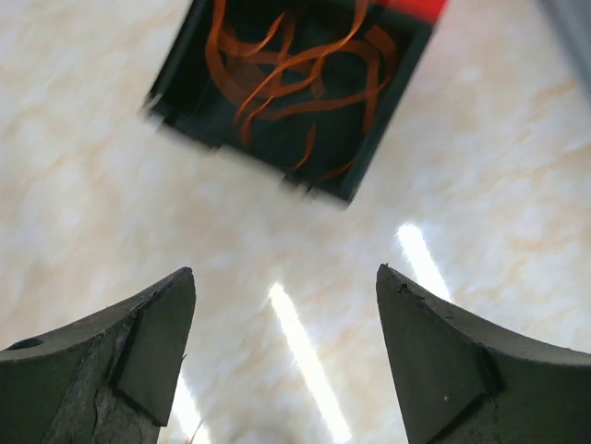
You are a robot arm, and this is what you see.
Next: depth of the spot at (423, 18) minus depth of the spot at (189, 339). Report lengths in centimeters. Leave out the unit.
-9.3
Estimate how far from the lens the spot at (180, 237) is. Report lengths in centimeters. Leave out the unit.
30.7
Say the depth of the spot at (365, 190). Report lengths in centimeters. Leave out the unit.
28.9
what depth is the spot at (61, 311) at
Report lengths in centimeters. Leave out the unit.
31.9
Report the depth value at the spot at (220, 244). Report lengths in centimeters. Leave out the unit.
30.3
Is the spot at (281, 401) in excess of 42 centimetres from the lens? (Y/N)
N
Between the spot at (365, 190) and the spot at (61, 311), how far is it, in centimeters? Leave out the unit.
28.6
